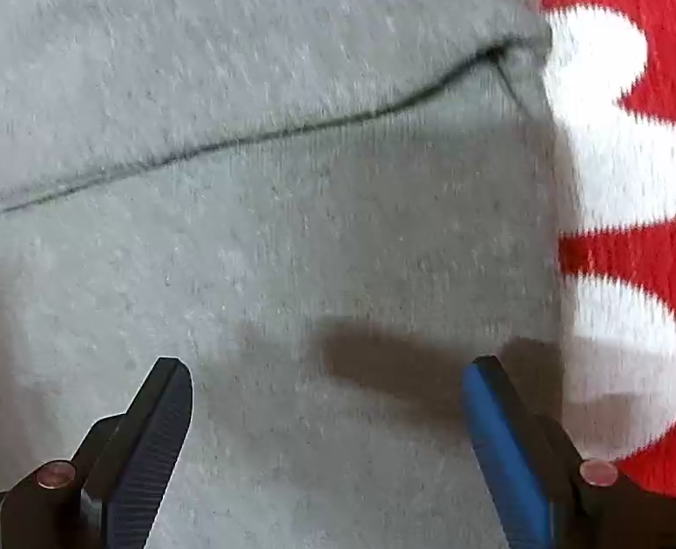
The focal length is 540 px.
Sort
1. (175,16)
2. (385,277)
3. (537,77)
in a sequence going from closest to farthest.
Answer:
(537,77) < (385,277) < (175,16)

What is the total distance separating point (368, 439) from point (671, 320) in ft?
0.30

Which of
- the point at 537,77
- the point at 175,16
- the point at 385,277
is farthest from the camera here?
the point at 175,16

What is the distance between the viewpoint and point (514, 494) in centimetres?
8.2

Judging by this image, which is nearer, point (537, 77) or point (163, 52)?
point (537, 77)

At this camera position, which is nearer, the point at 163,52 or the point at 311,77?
the point at 311,77

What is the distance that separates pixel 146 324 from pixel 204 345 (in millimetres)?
26

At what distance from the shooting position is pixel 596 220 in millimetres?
129

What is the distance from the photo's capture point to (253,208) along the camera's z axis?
16.2 centimetres

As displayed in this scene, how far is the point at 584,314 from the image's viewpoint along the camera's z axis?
0.13 meters

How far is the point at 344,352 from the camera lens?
154mm

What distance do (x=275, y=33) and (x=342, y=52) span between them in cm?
2.6

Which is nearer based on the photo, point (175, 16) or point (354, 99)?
point (354, 99)

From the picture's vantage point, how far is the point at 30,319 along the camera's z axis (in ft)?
0.70

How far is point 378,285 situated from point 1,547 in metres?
0.11

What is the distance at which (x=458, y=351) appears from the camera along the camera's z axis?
5.52 inches

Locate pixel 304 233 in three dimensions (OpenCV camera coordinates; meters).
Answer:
(-0.010, -0.012, 0.156)

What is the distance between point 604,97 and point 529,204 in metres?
0.04

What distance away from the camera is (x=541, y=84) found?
0.12 m

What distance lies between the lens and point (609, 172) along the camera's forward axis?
0.416ft

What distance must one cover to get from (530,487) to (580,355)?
67 millimetres

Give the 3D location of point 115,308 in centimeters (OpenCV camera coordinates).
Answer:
(-8.3, 1.4, 18.9)

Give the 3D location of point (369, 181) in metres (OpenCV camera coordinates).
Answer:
(0.009, -0.026, 0.147)
